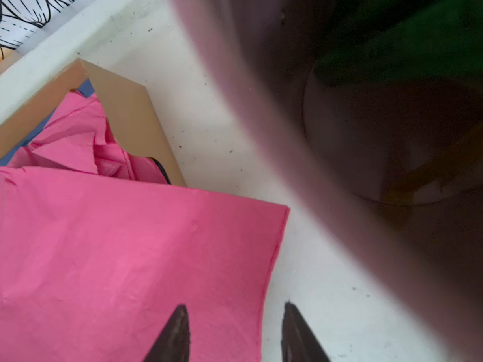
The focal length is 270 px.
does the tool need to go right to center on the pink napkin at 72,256 no
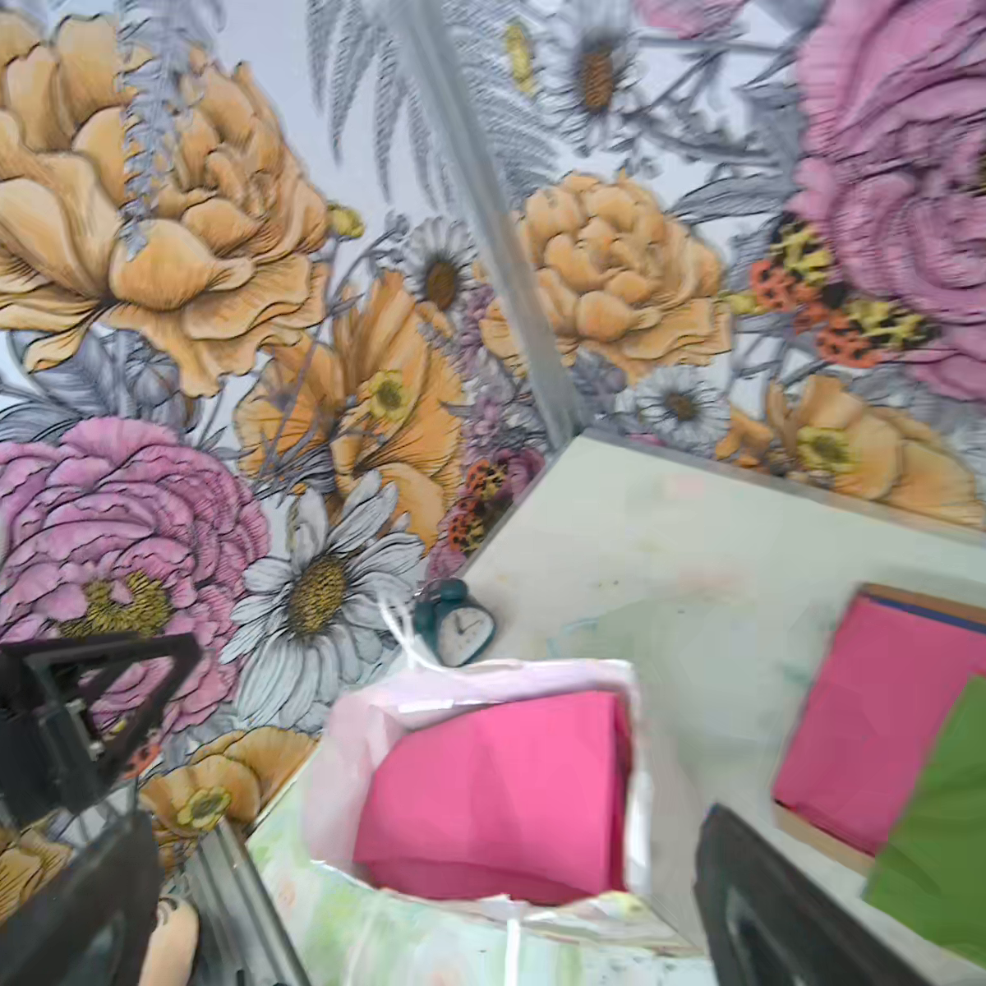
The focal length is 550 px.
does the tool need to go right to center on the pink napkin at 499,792 yes
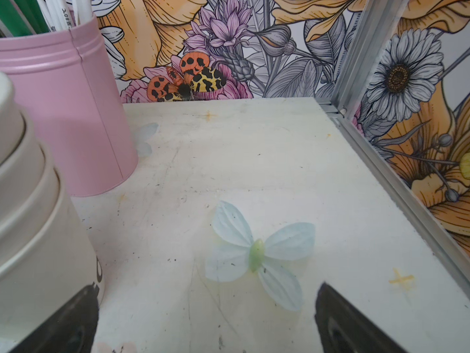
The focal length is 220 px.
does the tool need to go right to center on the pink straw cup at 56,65 no
